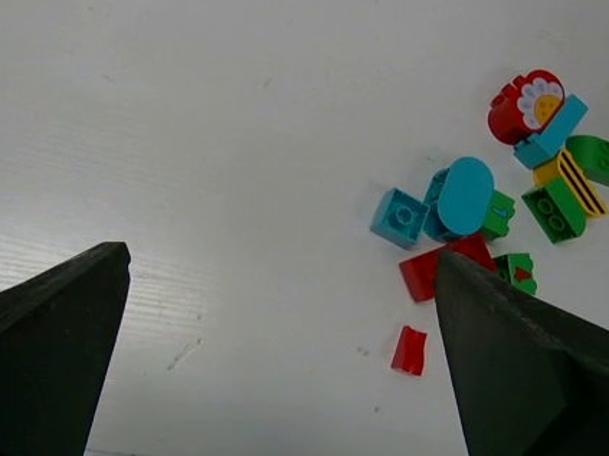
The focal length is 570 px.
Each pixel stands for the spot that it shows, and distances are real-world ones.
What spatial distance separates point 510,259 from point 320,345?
0.15 meters

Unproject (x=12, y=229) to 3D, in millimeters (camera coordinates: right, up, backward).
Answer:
(-189, -1, -363)

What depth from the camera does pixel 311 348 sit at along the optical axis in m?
0.40

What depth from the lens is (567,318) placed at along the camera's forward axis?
0.10 meters

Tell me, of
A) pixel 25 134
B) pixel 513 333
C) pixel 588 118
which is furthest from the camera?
pixel 588 118

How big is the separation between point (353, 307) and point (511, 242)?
0.15 metres

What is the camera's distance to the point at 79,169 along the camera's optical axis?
1.249 ft

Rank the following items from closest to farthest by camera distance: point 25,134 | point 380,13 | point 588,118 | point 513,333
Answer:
point 513,333 < point 25,134 < point 380,13 < point 588,118

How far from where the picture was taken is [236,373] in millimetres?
381

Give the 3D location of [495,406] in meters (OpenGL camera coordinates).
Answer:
(0.034, -0.032, -0.103)

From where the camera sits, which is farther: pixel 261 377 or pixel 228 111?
pixel 228 111

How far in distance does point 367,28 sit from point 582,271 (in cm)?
26.8

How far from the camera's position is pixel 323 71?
44.3 cm

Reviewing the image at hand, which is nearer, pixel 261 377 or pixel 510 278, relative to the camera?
pixel 261 377

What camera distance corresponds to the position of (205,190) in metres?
0.40

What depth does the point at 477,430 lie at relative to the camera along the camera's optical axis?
11.5 cm

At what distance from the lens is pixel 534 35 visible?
50.6cm

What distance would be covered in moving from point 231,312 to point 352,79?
206 mm

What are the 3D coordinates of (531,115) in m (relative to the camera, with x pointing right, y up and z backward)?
(0.182, 0.090, -0.447)

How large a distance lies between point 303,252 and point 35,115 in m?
0.21

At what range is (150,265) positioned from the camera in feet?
1.25

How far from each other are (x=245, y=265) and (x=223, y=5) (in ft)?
0.67

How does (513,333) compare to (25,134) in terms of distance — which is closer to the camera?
(513,333)
